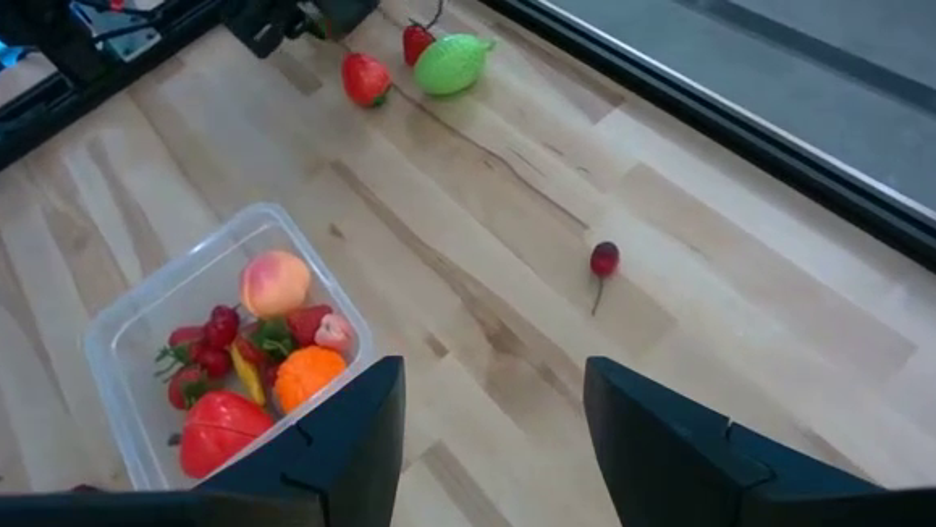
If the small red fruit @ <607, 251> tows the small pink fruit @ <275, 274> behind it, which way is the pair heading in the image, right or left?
right
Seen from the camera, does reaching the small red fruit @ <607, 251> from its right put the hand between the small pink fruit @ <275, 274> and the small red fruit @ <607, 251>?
no
